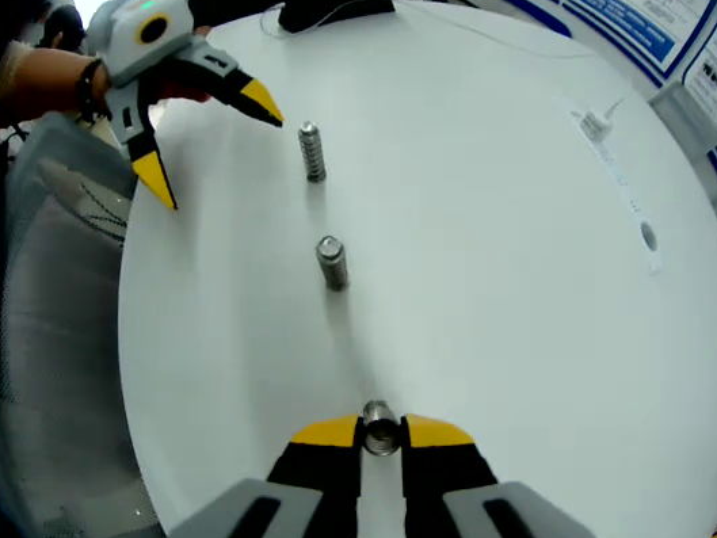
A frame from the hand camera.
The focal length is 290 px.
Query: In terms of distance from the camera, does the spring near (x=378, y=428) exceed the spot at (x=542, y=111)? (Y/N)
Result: N
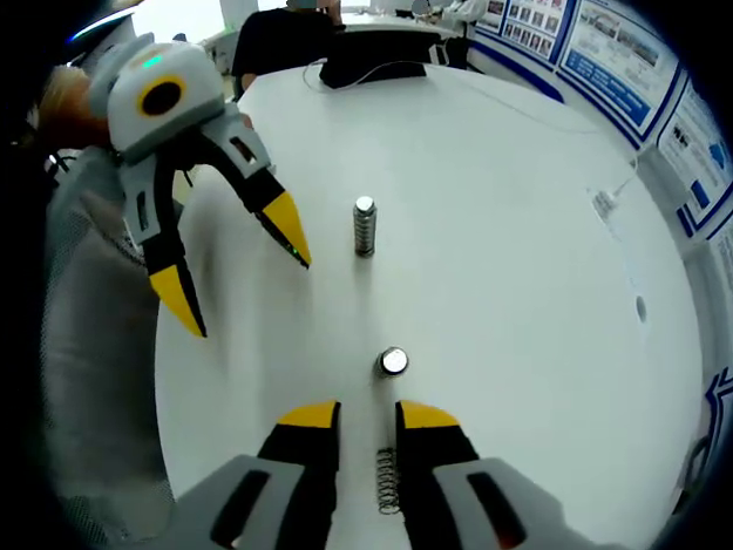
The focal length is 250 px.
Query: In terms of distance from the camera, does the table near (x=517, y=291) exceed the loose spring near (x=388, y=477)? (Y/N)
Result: Y
